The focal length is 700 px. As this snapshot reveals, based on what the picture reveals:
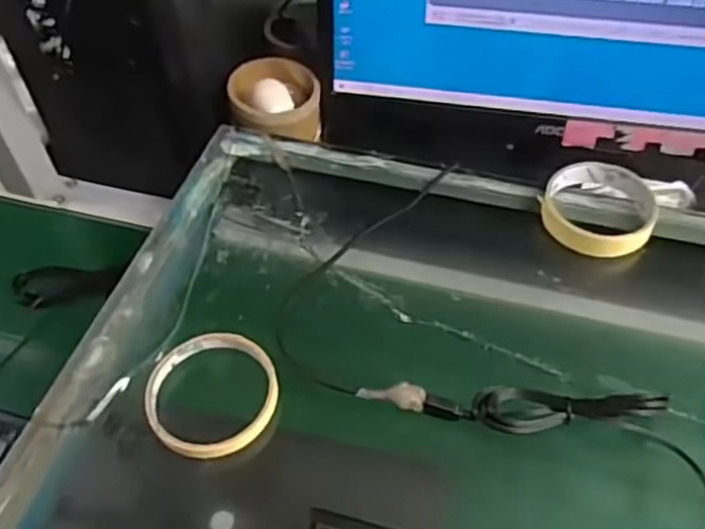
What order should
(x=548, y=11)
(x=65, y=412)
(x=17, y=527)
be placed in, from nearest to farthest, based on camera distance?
1. (x=17, y=527)
2. (x=65, y=412)
3. (x=548, y=11)

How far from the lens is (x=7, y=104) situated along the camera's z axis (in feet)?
2.163

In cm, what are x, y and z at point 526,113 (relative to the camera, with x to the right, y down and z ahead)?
(16.2, -14.0, 65.3)

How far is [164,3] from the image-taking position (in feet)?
1.838

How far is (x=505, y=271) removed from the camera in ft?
1.729

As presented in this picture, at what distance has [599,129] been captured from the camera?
0.639m

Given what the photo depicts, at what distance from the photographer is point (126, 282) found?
0.530m

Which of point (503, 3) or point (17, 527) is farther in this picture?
point (503, 3)

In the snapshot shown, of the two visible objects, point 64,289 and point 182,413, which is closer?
point 64,289

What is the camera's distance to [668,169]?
68.2 centimetres

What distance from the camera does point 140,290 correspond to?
52.4 centimetres

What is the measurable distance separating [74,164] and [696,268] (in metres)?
0.605

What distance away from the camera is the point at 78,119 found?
0.671 meters

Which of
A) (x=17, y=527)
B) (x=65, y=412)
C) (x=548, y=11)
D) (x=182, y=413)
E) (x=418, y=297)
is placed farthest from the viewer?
(x=182, y=413)

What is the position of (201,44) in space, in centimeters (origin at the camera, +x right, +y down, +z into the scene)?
(-13.5, -19.6, 62.8)

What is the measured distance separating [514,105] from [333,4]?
0.620 feet

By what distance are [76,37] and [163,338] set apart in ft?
0.865

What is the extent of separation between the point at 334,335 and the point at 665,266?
268 mm

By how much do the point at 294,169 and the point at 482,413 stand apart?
0.269 meters

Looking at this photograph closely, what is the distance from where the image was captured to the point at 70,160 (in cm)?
74.0

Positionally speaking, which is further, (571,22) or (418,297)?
(571,22)

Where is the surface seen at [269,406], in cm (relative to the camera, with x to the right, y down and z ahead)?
(-5.3, 9.1, 45.0)

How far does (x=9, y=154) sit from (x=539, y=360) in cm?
53.1
